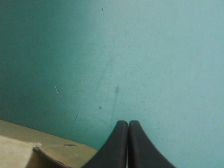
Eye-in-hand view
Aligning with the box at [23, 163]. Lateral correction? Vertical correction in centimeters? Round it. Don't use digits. Six centimetres left; two centimetres down
